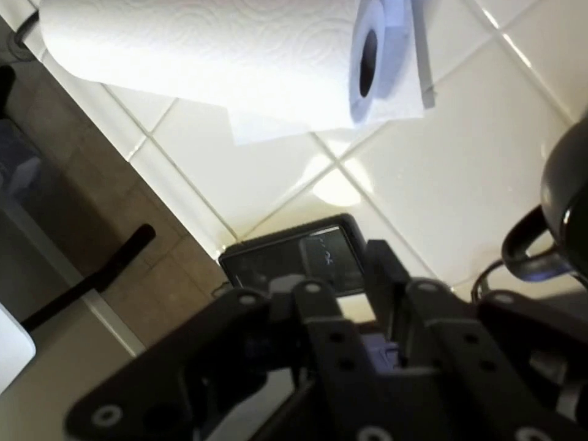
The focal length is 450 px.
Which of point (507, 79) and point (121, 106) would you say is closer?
point (507, 79)

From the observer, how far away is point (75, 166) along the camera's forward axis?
2.006 m

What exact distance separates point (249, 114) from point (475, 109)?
19.3cm

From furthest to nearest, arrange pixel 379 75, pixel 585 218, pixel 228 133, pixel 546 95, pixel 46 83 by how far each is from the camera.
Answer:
pixel 46 83 → pixel 228 133 → pixel 379 75 → pixel 546 95 → pixel 585 218

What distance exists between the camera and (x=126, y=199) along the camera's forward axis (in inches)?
77.67

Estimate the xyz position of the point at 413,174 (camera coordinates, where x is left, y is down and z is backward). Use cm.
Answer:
(-10.1, -3.9, -39.0)

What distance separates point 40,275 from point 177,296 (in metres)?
0.794

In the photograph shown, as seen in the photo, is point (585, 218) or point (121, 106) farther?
point (121, 106)

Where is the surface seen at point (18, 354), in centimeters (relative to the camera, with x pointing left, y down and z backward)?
(94.1, 45.7, -146.5)

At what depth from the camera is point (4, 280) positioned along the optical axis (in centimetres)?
213.2

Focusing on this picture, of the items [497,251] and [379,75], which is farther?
[497,251]

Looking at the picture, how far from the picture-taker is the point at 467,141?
1.182ft

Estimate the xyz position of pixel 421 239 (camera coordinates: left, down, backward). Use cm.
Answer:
(-11.4, 1.7, -41.7)

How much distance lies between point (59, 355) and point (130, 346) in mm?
372

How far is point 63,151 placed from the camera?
1987 millimetres

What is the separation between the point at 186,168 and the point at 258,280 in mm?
147

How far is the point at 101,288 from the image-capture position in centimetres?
227.6

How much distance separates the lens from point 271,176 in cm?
44.7

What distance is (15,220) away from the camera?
2281 mm

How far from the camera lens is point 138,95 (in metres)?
0.468

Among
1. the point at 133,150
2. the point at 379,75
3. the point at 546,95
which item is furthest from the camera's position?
the point at 133,150

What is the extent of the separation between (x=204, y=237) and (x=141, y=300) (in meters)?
1.910

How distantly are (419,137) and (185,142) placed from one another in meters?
0.237
